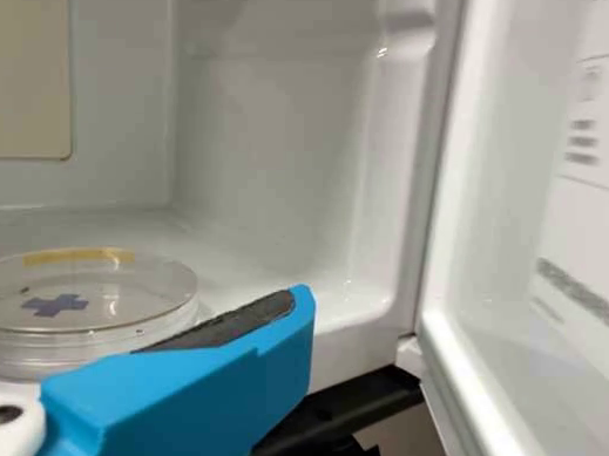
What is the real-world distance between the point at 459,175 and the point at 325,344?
10.0cm

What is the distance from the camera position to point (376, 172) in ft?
0.90

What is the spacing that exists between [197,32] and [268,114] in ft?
0.35

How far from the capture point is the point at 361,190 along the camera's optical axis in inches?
11.12

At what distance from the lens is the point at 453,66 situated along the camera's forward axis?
0.24 meters

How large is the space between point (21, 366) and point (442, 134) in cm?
20.0

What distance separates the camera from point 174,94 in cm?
42.2

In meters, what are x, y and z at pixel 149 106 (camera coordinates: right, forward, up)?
(-0.122, 0.419, 0.096)

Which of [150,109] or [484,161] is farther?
[150,109]

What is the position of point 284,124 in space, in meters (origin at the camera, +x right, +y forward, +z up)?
(-0.012, 0.328, 0.064)

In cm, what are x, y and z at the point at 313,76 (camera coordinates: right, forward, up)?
(0.5, 30.6, 8.8)

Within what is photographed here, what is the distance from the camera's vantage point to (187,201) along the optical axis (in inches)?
16.52

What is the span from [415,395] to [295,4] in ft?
0.76

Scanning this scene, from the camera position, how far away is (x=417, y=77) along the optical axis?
253mm

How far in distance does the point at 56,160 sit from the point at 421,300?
0.28 metres

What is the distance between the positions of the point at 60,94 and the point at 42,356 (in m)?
0.25

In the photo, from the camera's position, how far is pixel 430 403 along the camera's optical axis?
256 mm

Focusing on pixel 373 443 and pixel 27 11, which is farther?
pixel 27 11

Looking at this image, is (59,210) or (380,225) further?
(59,210)

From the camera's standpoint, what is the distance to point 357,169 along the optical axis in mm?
284

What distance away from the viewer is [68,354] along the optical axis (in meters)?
0.19
